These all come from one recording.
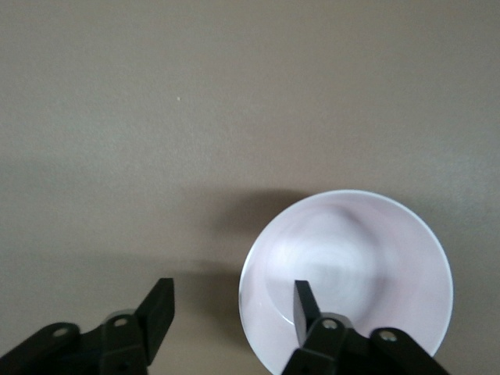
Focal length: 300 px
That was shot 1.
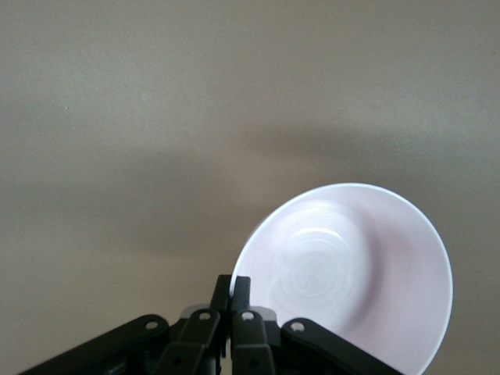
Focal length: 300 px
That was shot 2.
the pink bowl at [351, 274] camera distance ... 20 centimeters
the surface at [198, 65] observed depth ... 32 centimeters
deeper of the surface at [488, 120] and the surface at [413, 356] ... the surface at [488, 120]
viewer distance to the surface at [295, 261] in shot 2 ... 19 centimeters
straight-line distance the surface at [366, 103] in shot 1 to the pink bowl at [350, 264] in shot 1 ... 11 centimeters
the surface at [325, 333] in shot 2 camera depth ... 11 centimeters
